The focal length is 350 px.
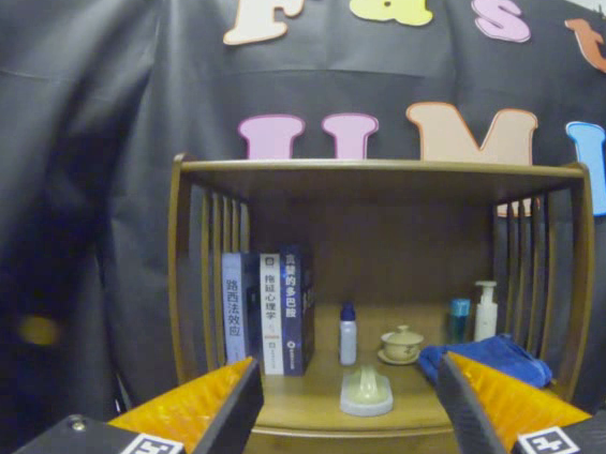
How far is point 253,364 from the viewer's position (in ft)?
0.455

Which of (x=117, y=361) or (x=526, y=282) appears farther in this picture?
(x=117, y=361)

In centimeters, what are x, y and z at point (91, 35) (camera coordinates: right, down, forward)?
(-50.4, -49.2, 56.8)

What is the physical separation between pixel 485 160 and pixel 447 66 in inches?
12.10

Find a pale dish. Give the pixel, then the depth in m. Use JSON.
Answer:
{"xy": [365, 392], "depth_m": 0.419}

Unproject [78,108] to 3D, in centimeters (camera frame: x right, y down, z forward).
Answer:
(-47.9, -27.9, 58.3)

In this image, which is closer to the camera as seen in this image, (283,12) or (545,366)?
(545,366)

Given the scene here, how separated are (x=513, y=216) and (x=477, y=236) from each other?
115 mm

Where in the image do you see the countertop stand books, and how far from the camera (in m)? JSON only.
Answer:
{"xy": [268, 313], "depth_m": 0.572}

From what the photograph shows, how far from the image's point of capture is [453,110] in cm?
76.1

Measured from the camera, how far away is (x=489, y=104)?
758mm

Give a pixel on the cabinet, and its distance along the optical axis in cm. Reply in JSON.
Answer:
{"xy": [378, 300], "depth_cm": 72.1}

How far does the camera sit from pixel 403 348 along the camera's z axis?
0.598 metres

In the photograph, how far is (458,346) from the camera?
53.3 centimetres

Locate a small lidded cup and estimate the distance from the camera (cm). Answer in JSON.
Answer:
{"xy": [400, 345], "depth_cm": 60.3}

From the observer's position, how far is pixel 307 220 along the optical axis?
2.460 ft

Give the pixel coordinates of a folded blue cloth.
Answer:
[488,359]

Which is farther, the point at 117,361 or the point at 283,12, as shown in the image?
the point at 283,12

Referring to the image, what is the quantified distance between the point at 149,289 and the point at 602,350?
122.0 centimetres

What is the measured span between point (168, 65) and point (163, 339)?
751mm

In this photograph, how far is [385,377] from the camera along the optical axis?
0.508m

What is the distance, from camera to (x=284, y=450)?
35.9 cm
